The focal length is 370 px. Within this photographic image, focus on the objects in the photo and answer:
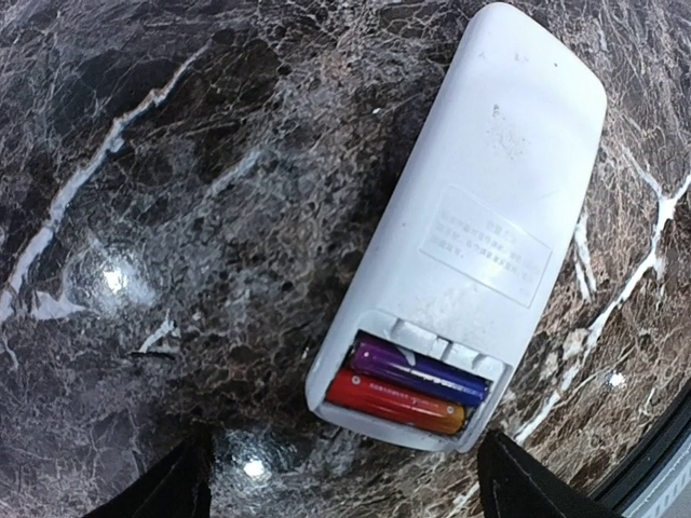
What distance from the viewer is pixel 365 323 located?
87 millimetres

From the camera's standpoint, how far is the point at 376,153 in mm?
98

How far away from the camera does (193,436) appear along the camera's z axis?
9.4 cm

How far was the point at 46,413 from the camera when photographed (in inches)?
3.44

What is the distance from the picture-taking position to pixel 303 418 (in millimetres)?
102

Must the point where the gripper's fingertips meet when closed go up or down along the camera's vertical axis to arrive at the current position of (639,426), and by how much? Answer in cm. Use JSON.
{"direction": "down", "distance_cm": 3.3}

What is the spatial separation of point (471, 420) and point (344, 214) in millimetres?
71

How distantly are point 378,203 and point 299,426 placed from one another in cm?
6.9

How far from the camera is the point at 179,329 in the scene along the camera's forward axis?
93mm

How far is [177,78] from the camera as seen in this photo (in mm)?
87

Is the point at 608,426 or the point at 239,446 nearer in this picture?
the point at 239,446

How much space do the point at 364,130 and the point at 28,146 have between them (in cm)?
10.1

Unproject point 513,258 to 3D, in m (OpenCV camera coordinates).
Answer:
(0.046, 0.000, 0.089)

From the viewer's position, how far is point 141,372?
92 millimetres

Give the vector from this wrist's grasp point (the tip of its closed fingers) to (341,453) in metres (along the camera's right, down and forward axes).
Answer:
(-0.001, 0.007, 0.013)

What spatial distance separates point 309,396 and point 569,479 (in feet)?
0.455

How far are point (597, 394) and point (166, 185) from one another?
0.583ft

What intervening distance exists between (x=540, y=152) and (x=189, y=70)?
0.099 meters

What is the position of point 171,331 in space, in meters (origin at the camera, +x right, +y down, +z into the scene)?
(-0.045, 0.020, 0.093)

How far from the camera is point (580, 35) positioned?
108 millimetres

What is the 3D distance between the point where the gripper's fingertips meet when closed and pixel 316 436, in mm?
14

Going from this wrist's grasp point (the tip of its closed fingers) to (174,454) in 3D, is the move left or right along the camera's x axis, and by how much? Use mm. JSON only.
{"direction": "left", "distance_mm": 43}

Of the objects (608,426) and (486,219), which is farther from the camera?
(608,426)

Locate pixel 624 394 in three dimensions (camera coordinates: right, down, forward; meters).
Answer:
(0.134, 0.063, 0.128)

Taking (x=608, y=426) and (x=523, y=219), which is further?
(x=608, y=426)
